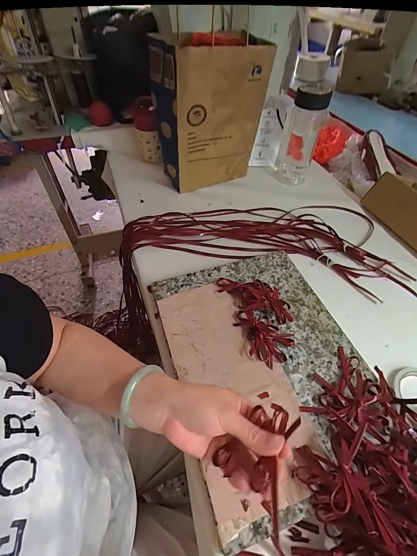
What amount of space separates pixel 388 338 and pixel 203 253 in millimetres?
379

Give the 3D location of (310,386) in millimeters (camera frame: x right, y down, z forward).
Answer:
(147, 156, 390)

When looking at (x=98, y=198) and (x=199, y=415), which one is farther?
(x=98, y=198)

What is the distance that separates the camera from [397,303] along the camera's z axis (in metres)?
0.504

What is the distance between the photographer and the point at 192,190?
0.750m

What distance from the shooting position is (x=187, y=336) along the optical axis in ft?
1.423

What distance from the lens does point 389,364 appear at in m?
0.441

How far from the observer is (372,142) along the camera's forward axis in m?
0.783

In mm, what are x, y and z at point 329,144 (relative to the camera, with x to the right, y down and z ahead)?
(394, -436, 879)

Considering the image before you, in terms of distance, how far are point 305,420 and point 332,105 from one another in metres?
1.322

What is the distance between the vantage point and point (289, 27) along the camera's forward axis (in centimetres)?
86.7

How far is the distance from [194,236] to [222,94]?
13.09 inches

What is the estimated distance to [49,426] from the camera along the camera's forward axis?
227 millimetres

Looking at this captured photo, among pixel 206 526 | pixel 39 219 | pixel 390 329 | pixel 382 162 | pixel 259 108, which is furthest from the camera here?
pixel 39 219

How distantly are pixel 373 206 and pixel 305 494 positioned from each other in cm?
63.8

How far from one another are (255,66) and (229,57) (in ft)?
0.204

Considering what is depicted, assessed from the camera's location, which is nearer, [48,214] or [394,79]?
[394,79]

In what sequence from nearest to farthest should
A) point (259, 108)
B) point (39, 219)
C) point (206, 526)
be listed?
1. point (206, 526)
2. point (259, 108)
3. point (39, 219)

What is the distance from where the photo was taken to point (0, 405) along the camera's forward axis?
20.6 cm

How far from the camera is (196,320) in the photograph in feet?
1.484

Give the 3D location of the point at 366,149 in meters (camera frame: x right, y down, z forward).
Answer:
(0.464, -0.379, 0.795)

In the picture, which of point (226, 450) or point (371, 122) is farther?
point (371, 122)

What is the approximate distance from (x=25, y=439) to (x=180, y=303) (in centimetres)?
29.2
